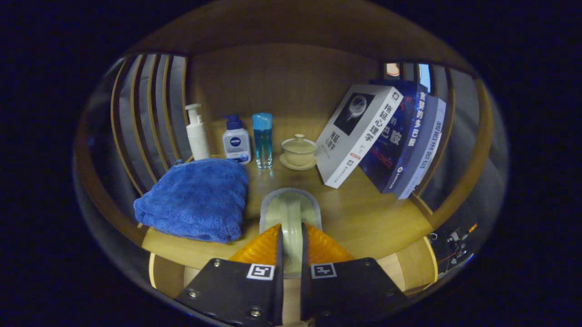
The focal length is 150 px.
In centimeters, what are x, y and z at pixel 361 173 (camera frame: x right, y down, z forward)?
(16.3, 1.1, 33.3)

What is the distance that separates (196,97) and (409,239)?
57.0 cm

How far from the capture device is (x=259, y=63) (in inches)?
9.95

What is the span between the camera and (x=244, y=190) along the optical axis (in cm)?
22.1

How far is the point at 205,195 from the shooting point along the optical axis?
0.170 meters

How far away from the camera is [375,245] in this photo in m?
0.167

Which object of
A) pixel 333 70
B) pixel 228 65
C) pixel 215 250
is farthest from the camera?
pixel 333 70

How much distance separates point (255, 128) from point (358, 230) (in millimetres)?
276

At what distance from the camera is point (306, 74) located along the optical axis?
284 mm

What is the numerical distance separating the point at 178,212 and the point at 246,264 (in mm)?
134

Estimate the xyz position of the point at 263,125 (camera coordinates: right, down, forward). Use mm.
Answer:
(-59, -98, 269)

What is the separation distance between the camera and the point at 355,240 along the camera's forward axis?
17.8 cm

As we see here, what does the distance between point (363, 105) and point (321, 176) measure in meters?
0.185

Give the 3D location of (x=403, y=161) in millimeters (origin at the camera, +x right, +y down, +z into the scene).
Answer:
(203, -17, 221)

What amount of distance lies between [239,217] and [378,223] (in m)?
0.215

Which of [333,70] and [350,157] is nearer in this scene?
[350,157]

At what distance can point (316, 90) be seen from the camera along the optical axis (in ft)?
1.026

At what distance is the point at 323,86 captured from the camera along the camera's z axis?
12.09 inches

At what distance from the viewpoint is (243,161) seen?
0.333 meters

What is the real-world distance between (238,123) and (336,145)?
211 mm

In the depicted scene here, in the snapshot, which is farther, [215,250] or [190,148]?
[190,148]

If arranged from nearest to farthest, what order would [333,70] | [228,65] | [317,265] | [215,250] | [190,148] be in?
[317,265] < [215,250] < [228,65] < [333,70] < [190,148]
